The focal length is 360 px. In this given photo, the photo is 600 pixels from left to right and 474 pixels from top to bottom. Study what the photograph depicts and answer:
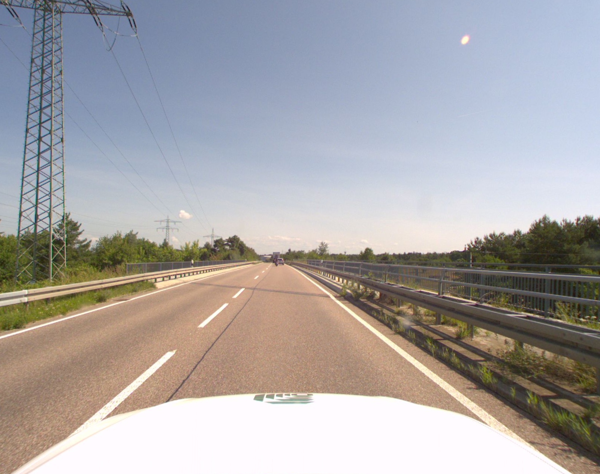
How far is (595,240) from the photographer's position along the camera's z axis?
53377 millimetres

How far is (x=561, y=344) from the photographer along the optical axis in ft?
13.2

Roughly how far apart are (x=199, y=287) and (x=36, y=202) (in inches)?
1059

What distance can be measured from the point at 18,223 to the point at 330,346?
121 ft

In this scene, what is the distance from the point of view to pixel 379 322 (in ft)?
28.6

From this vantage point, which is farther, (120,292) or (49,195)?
(49,195)

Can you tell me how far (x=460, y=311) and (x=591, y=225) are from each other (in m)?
63.9

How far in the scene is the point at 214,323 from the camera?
8731 millimetres

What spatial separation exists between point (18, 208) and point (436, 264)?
35923 mm

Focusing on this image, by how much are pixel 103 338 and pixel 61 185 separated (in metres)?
35.2

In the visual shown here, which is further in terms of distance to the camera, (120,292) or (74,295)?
(120,292)

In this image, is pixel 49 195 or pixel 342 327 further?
pixel 49 195

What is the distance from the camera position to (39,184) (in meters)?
34.9

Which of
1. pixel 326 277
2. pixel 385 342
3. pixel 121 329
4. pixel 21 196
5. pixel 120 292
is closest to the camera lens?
pixel 385 342

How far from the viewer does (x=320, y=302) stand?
12.6m

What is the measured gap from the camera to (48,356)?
5637 mm

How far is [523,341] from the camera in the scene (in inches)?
180

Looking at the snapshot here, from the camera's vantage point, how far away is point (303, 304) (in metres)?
12.2

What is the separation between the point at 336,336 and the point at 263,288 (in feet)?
37.7

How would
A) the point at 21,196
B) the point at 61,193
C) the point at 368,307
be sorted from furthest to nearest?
1. the point at 61,193
2. the point at 21,196
3. the point at 368,307

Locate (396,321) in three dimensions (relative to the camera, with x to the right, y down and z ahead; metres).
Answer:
(2.17, 1.93, 8.37)

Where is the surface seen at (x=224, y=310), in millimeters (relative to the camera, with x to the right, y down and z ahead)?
(-2323, 2217, 10774)

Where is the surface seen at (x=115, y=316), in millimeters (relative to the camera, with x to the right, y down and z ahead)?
(-5088, 2177, 9603)
